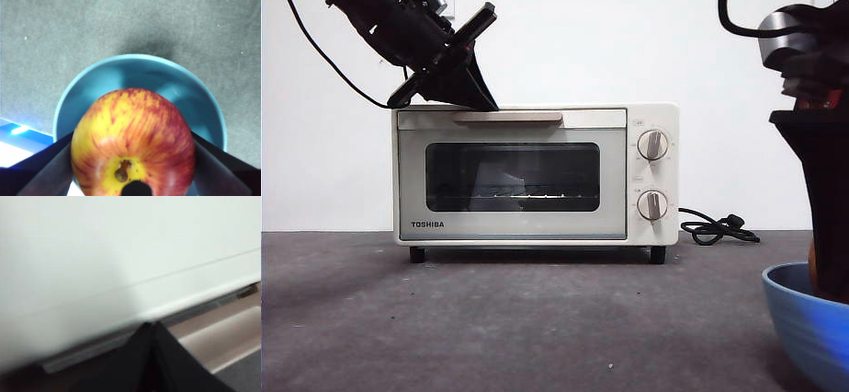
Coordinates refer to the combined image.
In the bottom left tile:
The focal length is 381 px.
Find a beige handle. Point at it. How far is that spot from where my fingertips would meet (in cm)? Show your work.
Where the fingertips would meet: at (155, 349), depth ≈ 12.3 cm
Beige handle: at (238, 325), depth ≈ 17.1 cm
Forward = object depth - fingertip depth = 17.1 - 12.3 = 4.8 cm
Right of the fingertips ≈ 3.8 cm
Down from the fingertips ≈ 0.0 cm
Distance = √(forward² + right² + down²) = √(4.8² + 3.8² + 0.0²) = 6.1 cm
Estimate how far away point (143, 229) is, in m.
0.144
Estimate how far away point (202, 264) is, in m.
0.151
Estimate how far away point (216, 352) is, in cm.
16.1
